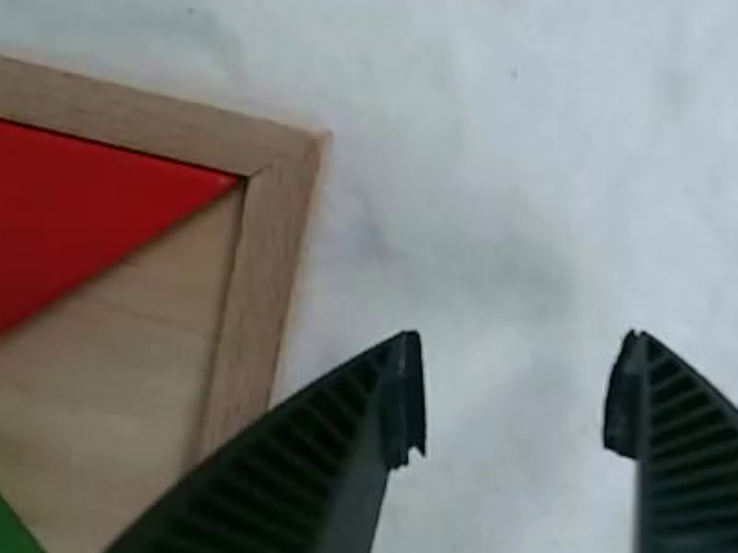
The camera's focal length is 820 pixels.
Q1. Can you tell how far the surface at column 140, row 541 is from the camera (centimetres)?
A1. Roughly 9.2 centimetres.

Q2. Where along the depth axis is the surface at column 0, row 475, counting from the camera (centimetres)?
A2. The depth is 15.6 centimetres.

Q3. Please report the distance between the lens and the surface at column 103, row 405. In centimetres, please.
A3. I'd estimate 15.1 centimetres.

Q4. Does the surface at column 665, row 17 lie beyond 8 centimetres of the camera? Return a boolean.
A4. true

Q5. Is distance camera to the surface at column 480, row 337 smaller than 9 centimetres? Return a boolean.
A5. false

